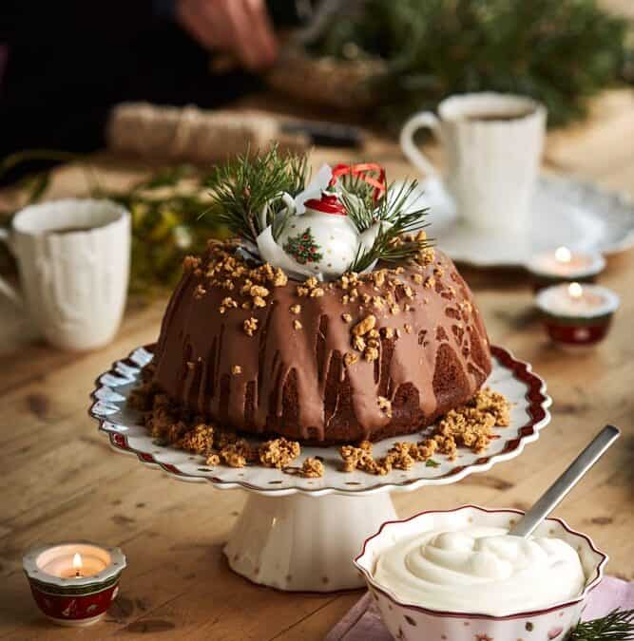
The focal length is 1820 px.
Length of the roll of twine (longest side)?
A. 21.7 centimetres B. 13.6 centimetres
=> A
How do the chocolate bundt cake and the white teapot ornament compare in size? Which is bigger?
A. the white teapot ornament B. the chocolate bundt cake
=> B
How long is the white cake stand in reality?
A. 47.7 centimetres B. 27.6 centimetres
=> B
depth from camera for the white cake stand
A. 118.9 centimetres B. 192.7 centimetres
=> A
